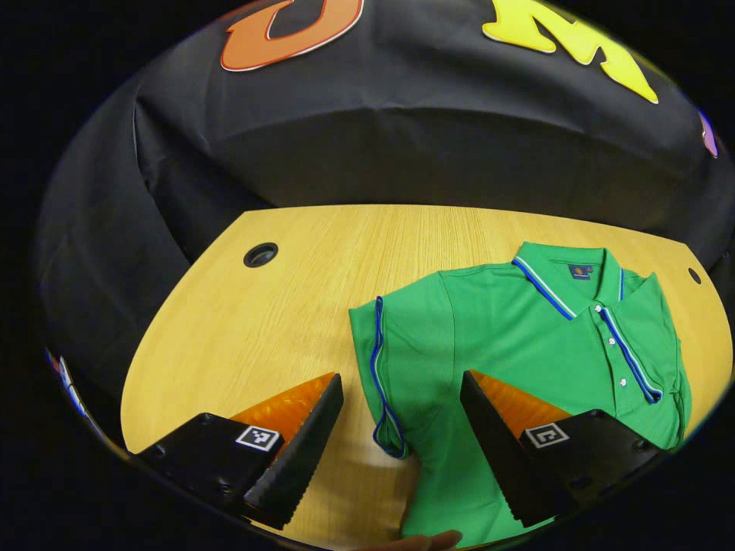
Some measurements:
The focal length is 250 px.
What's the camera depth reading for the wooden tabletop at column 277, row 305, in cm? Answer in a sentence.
Judging by eye, the wooden tabletop at column 277, row 305 is 24.5 centimetres from the camera.

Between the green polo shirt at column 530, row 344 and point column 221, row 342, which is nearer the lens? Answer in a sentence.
Comparing point column 221, row 342 with the green polo shirt at column 530, row 344, the nearer to the camera is the green polo shirt at column 530, row 344.

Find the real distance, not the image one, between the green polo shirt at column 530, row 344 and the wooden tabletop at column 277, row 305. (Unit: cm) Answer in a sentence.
Between the green polo shirt at column 530, row 344 and the wooden tabletop at column 277, row 305, the distance is 24.7 centimetres.

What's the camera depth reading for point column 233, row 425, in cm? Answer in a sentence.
Point column 233, row 425 has a depth from the camera of 7.1 centimetres.

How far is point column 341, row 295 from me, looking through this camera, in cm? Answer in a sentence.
From where the picture was taken, point column 341, row 295 is about 24.6 centimetres away.

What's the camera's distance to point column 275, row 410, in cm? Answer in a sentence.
Point column 275, row 410 appears at a camera distance of 9.7 centimetres.

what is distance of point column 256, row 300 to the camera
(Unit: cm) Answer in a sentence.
Point column 256, row 300 has a depth from the camera of 25.4 centimetres.

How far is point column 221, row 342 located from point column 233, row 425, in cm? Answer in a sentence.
Measured point to point, point column 221, row 342 and point column 233, row 425 are 17.5 centimetres apart.

